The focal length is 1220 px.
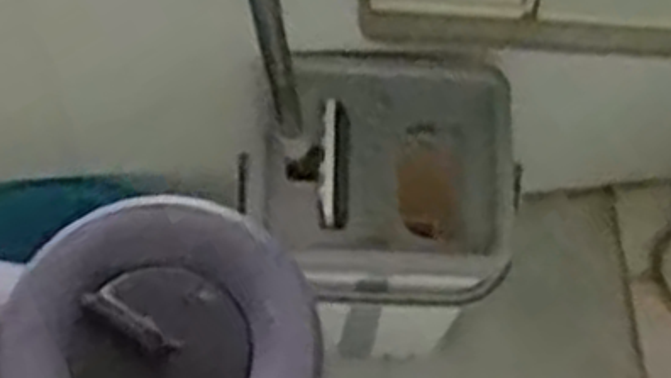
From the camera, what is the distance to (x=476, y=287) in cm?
109.3

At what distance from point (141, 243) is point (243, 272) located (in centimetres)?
2.4

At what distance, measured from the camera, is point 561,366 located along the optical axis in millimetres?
1394

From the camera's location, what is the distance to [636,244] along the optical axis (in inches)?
55.67

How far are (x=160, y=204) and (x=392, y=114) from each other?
0.821 metres

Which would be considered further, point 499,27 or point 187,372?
point 499,27

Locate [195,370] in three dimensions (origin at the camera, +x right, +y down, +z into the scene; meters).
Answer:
(-0.031, 0.040, 0.270)

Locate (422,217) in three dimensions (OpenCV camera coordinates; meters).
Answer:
(0.078, 0.026, 1.090)

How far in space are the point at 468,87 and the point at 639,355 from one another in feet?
1.511

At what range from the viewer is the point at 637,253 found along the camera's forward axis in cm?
141.2

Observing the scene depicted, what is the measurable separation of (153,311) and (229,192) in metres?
0.787

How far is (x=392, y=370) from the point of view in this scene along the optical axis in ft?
4.602

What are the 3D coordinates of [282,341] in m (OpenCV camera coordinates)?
(-0.012, 0.034, 0.268)

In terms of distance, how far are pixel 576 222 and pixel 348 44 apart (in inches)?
18.71

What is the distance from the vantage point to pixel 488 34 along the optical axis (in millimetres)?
966

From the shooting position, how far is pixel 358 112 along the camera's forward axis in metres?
1.082

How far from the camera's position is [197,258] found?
27.4 centimetres

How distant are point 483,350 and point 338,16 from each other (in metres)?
0.531

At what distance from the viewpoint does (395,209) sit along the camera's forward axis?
108.4cm
